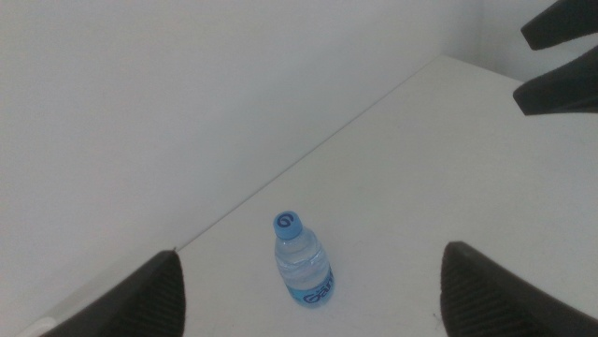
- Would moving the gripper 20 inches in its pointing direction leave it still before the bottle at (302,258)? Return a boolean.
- False
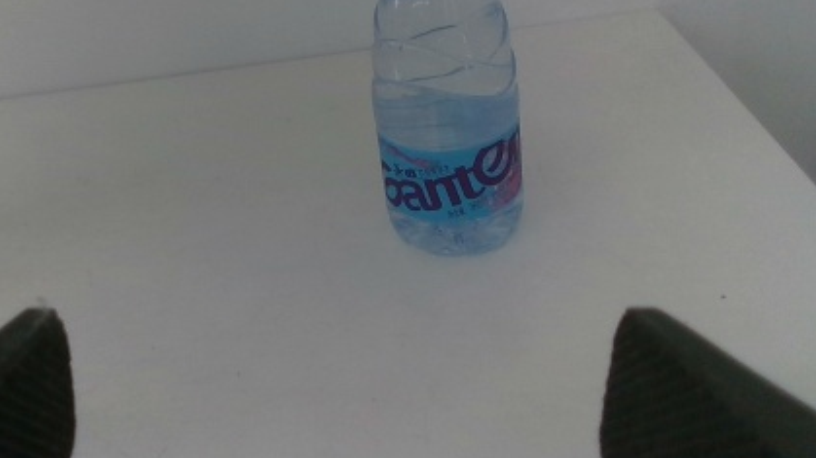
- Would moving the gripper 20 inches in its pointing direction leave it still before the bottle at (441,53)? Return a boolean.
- False
